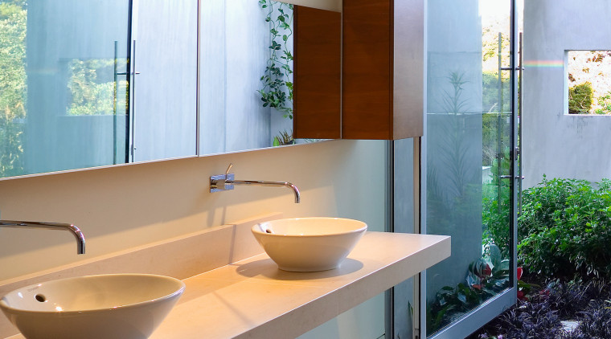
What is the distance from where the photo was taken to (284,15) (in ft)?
9.19

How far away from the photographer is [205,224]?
8.16 ft

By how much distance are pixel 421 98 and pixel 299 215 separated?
789 millimetres

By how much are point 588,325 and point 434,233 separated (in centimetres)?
129

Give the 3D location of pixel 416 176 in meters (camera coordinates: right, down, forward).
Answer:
(0.52, 0.03, 3.50)

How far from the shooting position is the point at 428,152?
12.0 feet

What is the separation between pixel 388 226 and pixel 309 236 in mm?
1507

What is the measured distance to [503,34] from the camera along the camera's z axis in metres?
4.27

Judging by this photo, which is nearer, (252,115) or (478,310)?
(252,115)

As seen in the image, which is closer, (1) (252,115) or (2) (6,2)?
(2) (6,2)

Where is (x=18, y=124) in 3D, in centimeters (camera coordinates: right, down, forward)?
(-68, -11, 176)

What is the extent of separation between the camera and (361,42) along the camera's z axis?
3.08 meters

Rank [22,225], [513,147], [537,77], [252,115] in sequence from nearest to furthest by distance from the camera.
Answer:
[22,225], [252,115], [513,147], [537,77]

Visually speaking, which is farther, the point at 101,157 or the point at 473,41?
the point at 473,41

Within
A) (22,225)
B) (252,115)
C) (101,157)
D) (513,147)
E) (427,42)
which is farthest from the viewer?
(513,147)

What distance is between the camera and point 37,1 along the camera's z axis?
179 cm

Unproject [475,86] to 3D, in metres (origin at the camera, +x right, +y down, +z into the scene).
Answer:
(0.91, -0.45, 3.99)

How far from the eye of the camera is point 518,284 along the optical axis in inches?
197

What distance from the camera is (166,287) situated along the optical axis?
5.57 ft

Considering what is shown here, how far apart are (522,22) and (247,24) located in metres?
4.87

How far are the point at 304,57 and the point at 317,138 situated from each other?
1.09ft

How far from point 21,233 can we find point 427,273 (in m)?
2.35

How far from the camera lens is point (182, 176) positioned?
236 centimetres
